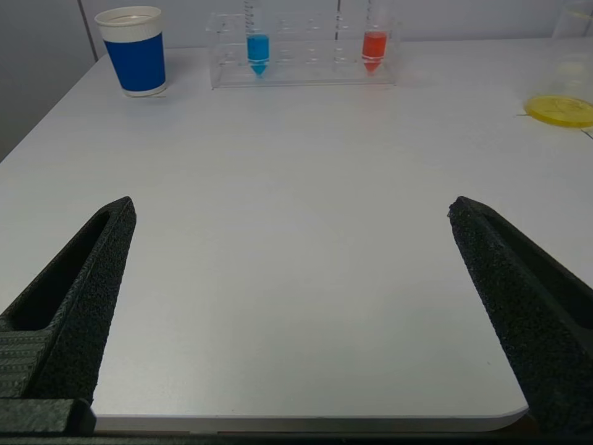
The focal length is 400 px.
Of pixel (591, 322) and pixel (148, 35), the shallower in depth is pixel (591, 322).
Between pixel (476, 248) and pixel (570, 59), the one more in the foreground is pixel (476, 248).
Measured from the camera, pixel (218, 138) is 42.3 cm away.
